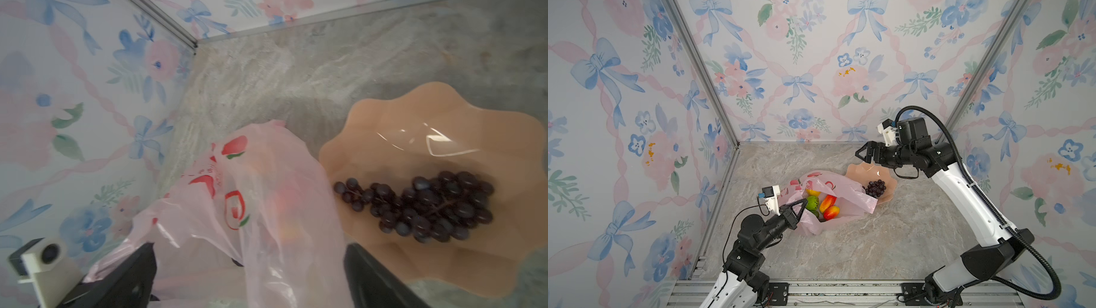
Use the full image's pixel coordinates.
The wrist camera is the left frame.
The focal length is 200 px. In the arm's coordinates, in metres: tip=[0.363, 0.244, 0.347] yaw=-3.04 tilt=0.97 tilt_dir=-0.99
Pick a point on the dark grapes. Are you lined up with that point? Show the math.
Dark grapes: pixel (429, 206)
Spot straight below the gripper: (354, 232)
Offset right in the image ≈ 0.097 m
Offset up in the image ≈ 0.033 m
Image right, in the arm's axes = (cos(yaw), sin(yaw)) = (cos(-3.04), sin(-3.04)) = (-0.995, -0.101)
Image up, in the arm's axes = (-sin(yaw), cos(yaw)) = (0.101, -0.995)
Move = offset right × image right + offset up × image up = 0.097 × (-0.995, -0.101) + 0.033 × (0.101, -0.995) = (-0.093, -0.043) m
Goal = tip + move = (0.363, 0.244) + (-0.093, -0.043) = (0.270, 0.201) m
Distance to move = √((-0.093)² + (-0.043)²) = 0.102 m
Lined up (within 0.02 m)? 0.102 ≥ 0.02, so no
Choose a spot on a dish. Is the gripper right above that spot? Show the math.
Dish: pixel (414, 134)
Spot straight below the gripper: (354, 232)
Offset right in the image ≈ 0.105 m
Offset up in the image ≈ 0.138 m
Image right, in the arm's axes = (cos(yaw), sin(yaw)) = (cos(-3.04), sin(-3.04)) = (-0.995, -0.101)
Image up, in the arm's axes = (-sin(yaw), cos(yaw)) = (0.101, -0.995)
Move = offset right × image right + offset up × image up = 0.105 × (-0.995, -0.101) + 0.138 × (0.101, -0.995) = (-0.091, -0.148) m
Goal = tip + move = (0.363, 0.244) + (-0.091, -0.148) = (0.272, 0.096) m
Distance to move = √((-0.091)² + (-0.148)²) = 0.174 m
Lined up (within 0.02 m)? 0.174 ≥ 0.02, so no
